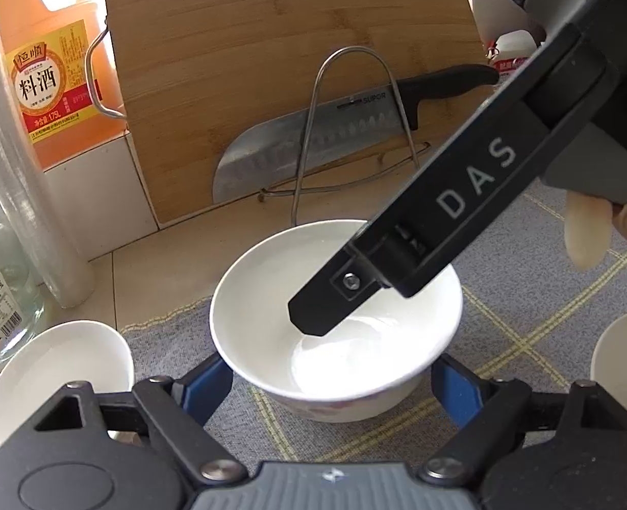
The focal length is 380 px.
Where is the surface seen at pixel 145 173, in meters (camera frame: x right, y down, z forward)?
(-0.124, -0.060, 0.257)

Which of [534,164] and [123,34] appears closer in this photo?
[534,164]

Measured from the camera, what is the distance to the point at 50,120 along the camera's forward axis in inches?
10.57

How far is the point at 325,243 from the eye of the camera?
0.198 m

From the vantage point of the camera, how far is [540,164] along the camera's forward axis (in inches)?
2.59

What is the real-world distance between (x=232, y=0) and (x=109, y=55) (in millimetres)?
125

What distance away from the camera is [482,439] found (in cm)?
6.5

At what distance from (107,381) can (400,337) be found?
0.172 m

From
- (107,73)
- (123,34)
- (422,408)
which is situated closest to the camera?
(422,408)

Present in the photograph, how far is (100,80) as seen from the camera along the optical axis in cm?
28.0

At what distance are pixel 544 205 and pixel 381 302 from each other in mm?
239

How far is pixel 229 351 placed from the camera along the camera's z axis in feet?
0.467

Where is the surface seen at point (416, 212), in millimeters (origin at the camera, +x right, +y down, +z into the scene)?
(21, -9, 75)

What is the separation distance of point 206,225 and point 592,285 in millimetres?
347

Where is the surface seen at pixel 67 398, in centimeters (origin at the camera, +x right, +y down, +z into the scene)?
(-6.6, 3.7, 8.0)

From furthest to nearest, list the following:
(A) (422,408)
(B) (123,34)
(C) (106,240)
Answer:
(C) (106,240) → (B) (123,34) → (A) (422,408)

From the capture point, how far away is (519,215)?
12.34 inches

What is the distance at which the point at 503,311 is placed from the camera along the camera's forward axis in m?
0.231

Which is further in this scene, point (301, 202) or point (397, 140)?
point (301, 202)

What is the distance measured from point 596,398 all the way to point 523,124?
7.0cm

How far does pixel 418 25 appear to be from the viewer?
308 mm

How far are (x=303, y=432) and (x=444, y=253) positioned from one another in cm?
14.9

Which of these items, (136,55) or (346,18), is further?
(346,18)
